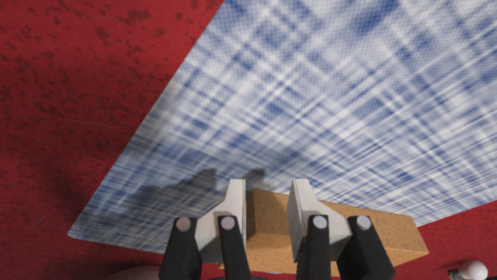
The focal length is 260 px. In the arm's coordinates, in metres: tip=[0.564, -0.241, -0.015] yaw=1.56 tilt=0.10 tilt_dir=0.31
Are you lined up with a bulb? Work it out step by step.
Bulb: pixel (469, 271)
Where the gripper would land: (263, 157)
Error right in the picture ≈ 0.227 m
Error up in the picture ≈ -0.193 m
Picture right, in the arm's axes = (cos(yaw), sin(yaw)) = (cos(1.56), sin(1.56)) = (0.011, 1.000)
Picture up, in the arm's axes = (-sin(yaw), cos(yaw)) = (-1.000, 0.011)
Move = error right * picture right + error up * picture up = 0.227 * (0.011, 1.000) + (-0.193) * (-1.000, 0.011) = (0.195, 0.225) m
New position = tip + move = (0.564, -0.241) + (0.195, 0.225) = (0.759, -0.016) m
Length of the move = sqrt(0.195^2 + 0.225^2) = 0.298 m
Lined up (within 0.02 m)? 0.298 >= 0.02, so no
